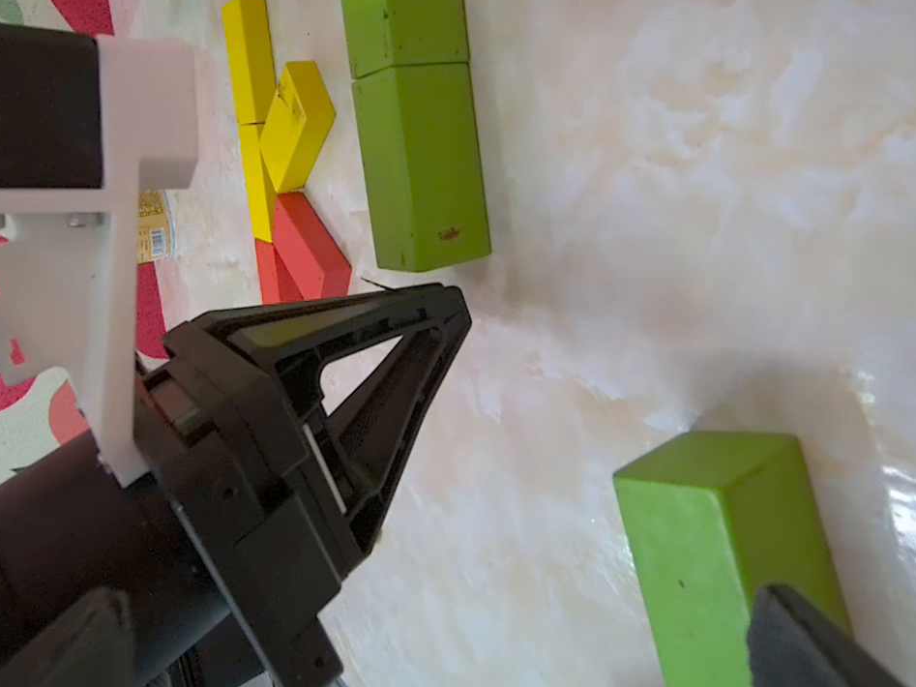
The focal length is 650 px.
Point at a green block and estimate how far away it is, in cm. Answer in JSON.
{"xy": [417, 122], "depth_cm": 20.5}
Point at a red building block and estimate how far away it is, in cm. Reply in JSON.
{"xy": [275, 275], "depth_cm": 35.8}
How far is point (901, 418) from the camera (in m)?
0.128
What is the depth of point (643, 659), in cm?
19.6
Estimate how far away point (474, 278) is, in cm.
23.3
